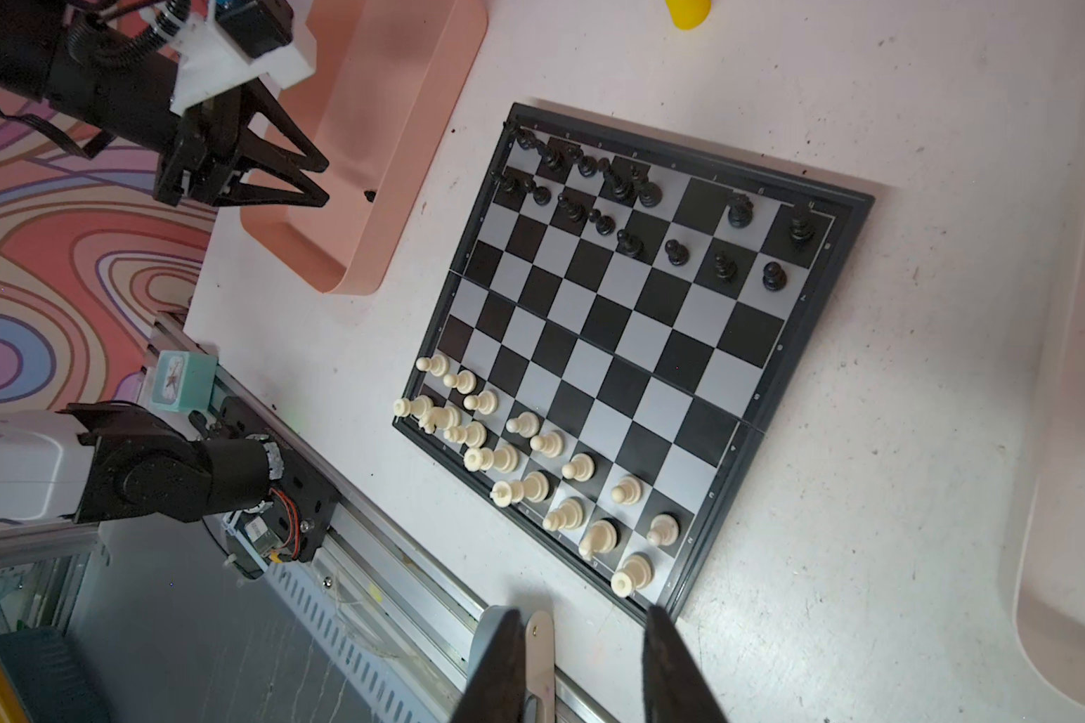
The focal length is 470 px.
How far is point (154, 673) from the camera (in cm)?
53.5
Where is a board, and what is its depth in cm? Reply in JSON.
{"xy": [647, 353], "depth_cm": 28.6}
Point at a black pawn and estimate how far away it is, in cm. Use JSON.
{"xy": [774, 276], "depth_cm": 24.9}
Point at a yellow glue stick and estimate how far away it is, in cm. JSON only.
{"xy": [684, 12], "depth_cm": 30.1}
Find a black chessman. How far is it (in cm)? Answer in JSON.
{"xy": [628, 244], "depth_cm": 29.0}
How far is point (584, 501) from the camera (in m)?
0.297
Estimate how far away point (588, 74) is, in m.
0.347
